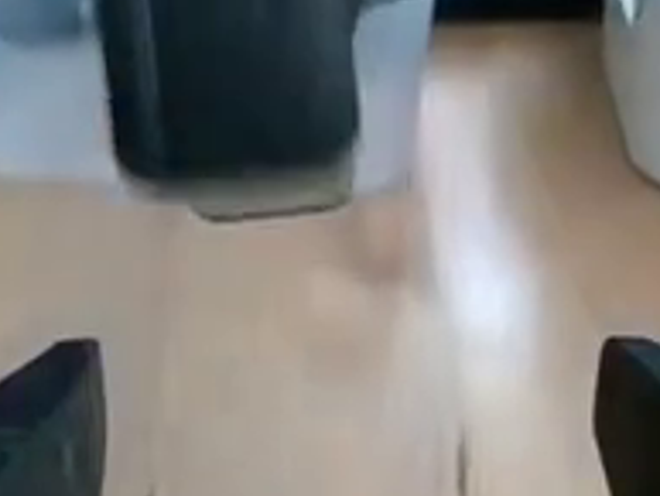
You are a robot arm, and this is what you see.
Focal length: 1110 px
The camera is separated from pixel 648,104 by 42.0 cm.
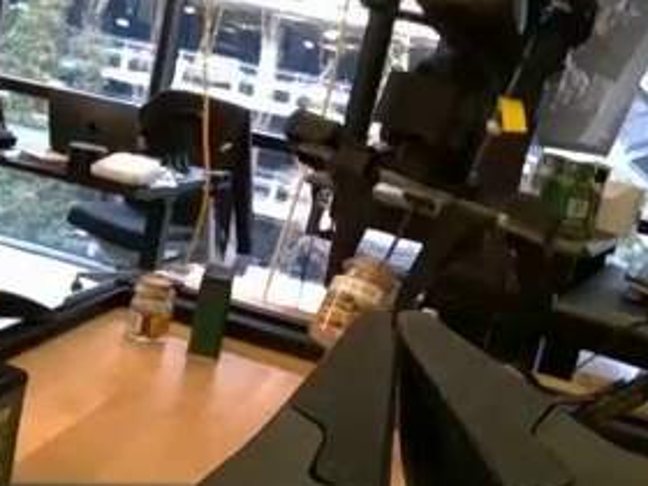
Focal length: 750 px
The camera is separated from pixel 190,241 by 274.8 cm.
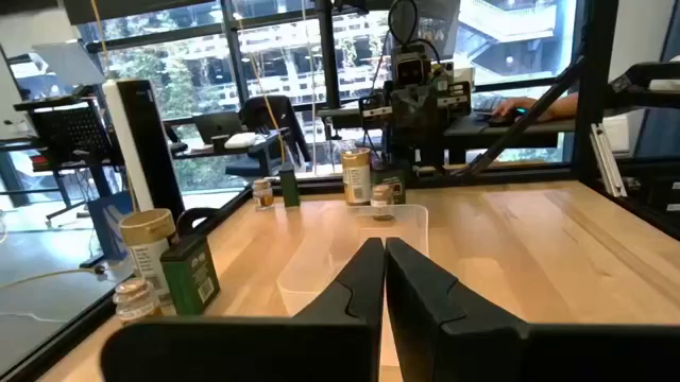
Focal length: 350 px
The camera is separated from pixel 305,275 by 41.5 cm.
